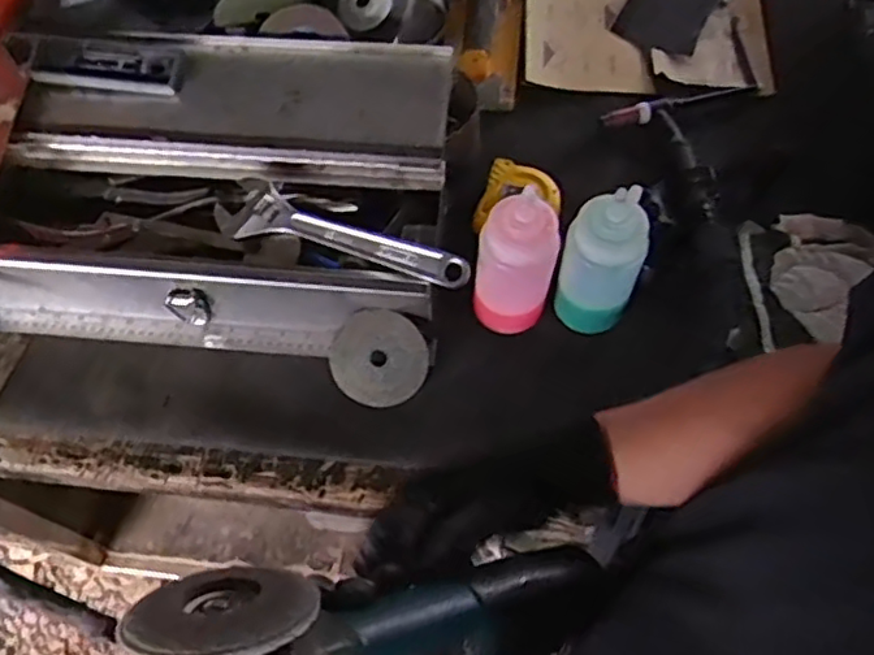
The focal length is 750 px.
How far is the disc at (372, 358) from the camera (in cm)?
68.2
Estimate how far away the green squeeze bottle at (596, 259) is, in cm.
65.3
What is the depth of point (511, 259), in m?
0.635
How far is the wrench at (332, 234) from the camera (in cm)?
67.7
